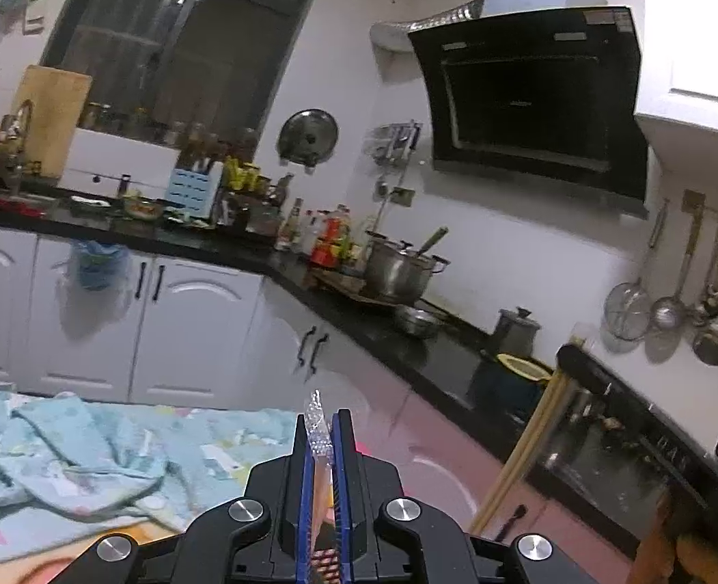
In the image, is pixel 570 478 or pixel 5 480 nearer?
pixel 5 480

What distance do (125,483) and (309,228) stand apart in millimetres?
1625

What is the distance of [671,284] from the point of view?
0.917m

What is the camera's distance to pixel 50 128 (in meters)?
1.308

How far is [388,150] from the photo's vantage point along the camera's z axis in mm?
1964

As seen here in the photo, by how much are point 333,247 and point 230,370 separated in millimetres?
664

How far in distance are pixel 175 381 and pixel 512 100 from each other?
155.3cm

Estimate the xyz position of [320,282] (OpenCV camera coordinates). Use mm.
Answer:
(-129, -32, 1430)

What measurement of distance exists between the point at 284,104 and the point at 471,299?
1274mm

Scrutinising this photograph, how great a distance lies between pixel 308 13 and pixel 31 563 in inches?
90.70

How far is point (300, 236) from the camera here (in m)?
1.984

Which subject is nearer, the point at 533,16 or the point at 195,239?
the point at 533,16

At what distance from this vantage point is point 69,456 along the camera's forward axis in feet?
1.340

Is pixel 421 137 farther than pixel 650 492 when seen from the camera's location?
Yes

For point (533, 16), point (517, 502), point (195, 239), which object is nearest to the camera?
point (517, 502)

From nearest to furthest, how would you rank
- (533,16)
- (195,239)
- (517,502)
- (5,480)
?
(5,480), (517,502), (533,16), (195,239)

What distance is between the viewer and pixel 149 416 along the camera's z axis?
2.045ft

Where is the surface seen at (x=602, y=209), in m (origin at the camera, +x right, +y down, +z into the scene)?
(0.754, -0.266, 1.127)

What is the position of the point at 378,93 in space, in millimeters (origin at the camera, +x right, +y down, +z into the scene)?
(124, -1089, 2132)

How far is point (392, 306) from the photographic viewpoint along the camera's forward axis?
1.204 meters

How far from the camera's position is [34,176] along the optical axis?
1320 mm

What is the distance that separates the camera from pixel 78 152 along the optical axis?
144.5cm

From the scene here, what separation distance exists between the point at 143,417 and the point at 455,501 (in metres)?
0.595
